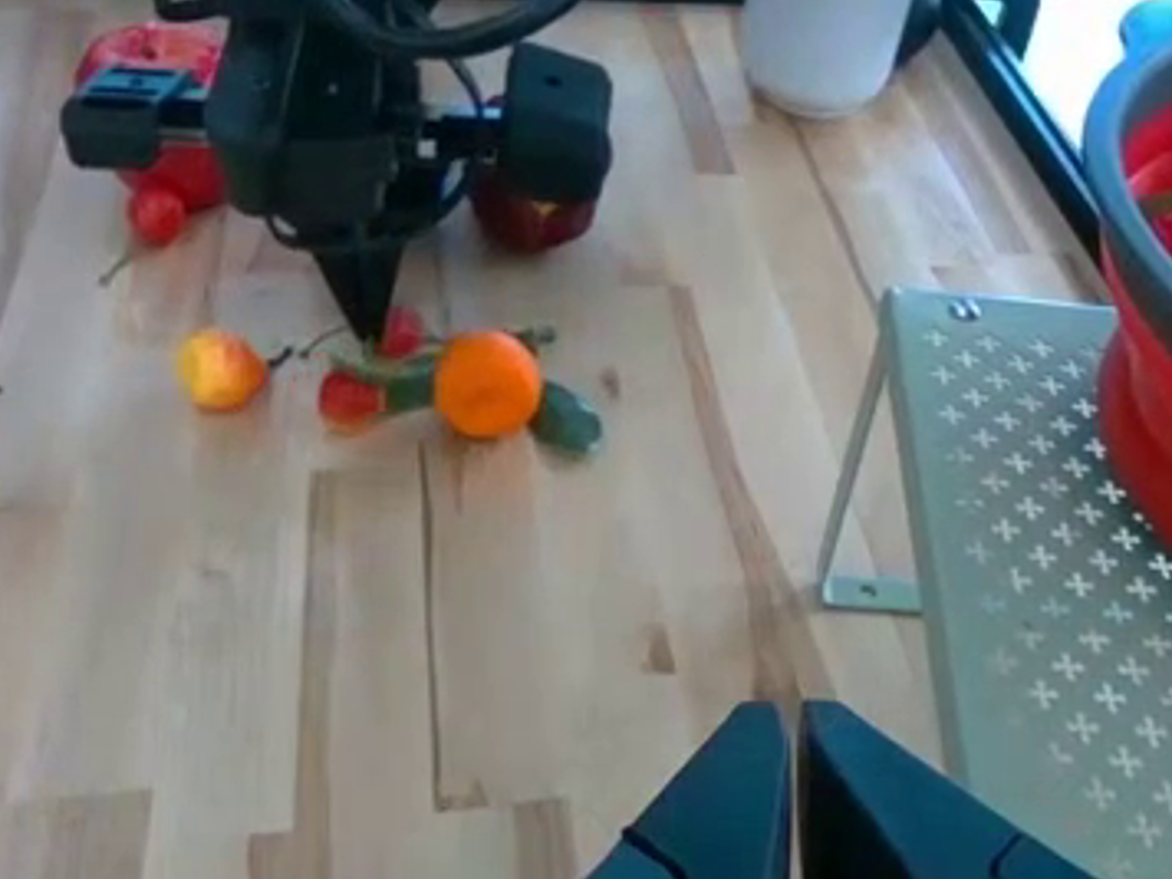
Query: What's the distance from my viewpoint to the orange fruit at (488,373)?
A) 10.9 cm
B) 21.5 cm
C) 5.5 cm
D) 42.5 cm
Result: D
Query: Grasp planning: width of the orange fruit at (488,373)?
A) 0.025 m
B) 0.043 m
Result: B
